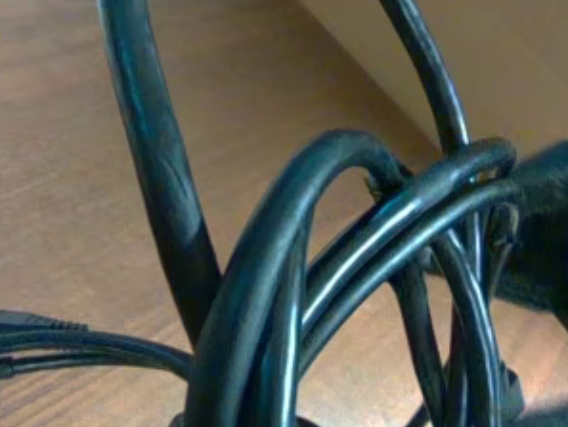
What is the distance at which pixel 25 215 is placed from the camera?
0.518 meters

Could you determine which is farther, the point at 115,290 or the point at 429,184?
the point at 115,290

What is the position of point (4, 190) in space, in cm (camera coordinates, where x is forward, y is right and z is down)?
(52.1, -24.1, -2.0)

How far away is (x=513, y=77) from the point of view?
0.839 meters

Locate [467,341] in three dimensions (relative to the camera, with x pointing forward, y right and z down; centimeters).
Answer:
(12.4, 3.6, 2.5)

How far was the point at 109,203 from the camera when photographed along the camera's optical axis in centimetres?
57.0

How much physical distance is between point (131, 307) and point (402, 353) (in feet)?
0.955

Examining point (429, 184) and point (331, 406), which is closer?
point (429, 184)

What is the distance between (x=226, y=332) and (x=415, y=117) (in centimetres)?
90.8

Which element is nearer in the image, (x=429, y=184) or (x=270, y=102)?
(x=429, y=184)

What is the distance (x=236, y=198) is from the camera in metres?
0.657

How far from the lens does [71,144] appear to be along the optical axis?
23.10 inches

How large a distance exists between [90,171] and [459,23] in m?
0.549

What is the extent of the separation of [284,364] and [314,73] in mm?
837

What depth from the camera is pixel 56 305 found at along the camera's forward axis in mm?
485

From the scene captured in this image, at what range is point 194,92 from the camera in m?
0.723

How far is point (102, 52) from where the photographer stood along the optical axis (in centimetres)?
68.3
